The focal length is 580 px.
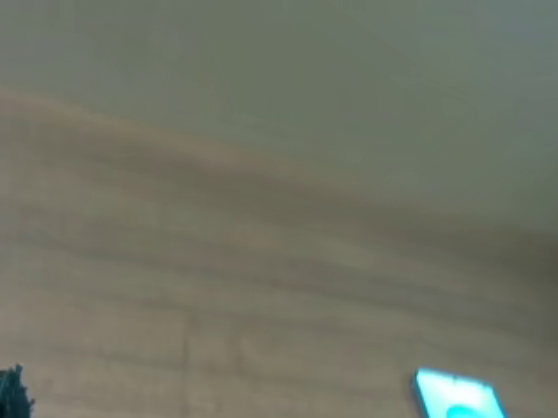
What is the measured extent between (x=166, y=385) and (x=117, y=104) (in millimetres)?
359

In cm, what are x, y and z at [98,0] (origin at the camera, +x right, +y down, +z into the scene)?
(-17.2, -19.9, 55.2)

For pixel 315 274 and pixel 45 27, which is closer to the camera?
pixel 315 274

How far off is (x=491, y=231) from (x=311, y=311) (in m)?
0.37

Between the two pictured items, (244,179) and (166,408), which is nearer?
(166,408)

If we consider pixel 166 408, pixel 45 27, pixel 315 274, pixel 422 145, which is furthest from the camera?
pixel 422 145

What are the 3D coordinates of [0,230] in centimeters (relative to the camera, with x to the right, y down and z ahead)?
(-19.2, 1.5, 40.5)

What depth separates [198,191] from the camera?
54.6 centimetres

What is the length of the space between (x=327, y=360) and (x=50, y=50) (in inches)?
15.93

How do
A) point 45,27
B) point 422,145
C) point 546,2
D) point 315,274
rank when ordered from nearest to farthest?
point 315,274 < point 45,27 < point 546,2 < point 422,145

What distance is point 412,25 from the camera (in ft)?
1.97

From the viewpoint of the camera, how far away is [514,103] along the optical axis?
2.186ft

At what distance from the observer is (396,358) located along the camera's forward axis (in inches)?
17.30

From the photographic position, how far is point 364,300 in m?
0.49

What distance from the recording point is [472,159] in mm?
701

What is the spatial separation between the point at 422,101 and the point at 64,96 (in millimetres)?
389

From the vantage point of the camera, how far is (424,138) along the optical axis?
0.68m

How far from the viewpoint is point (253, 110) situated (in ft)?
2.07

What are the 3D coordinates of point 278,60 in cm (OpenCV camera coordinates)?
(0.0, -15.7, 60.5)

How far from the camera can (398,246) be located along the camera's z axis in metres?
0.60

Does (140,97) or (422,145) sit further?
(422,145)

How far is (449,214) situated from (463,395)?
1.126 ft

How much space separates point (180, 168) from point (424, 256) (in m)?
0.27
